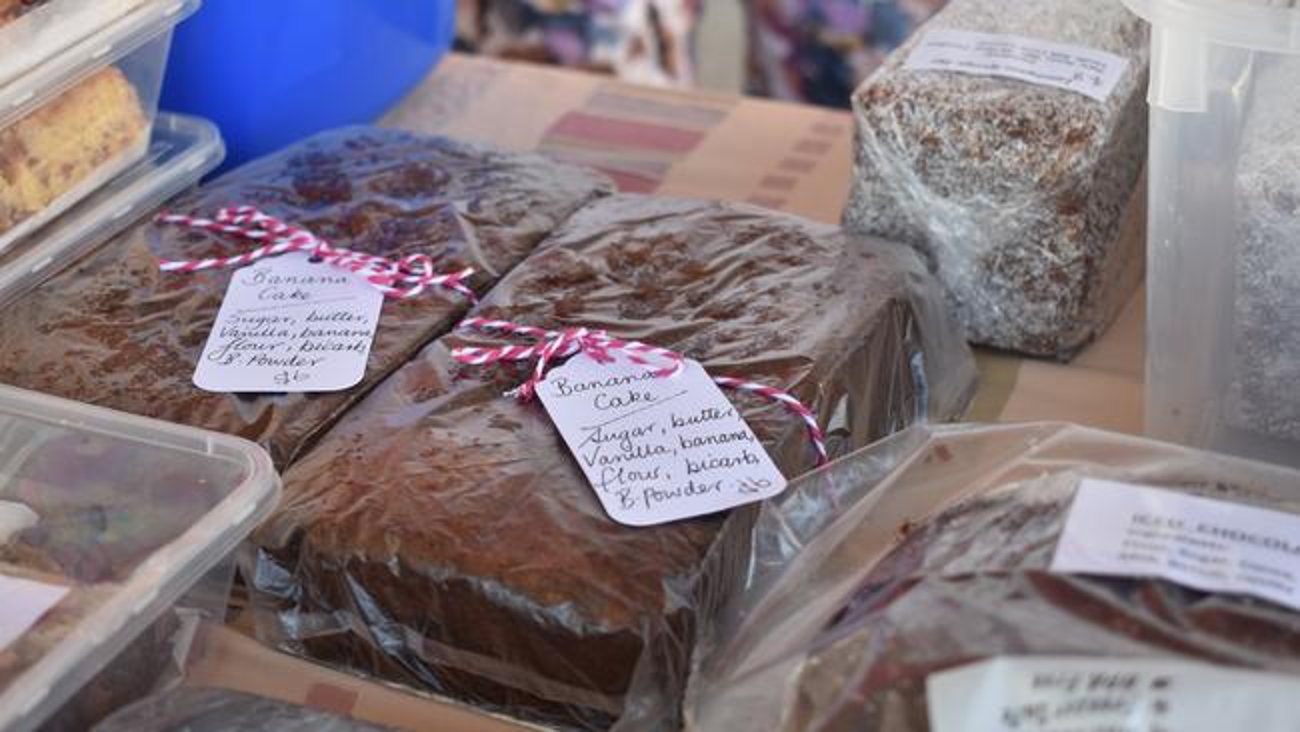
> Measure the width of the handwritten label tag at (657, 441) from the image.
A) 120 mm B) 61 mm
B
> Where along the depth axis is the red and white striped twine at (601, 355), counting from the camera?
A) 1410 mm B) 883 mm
B
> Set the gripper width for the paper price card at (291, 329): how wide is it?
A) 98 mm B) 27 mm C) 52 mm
C
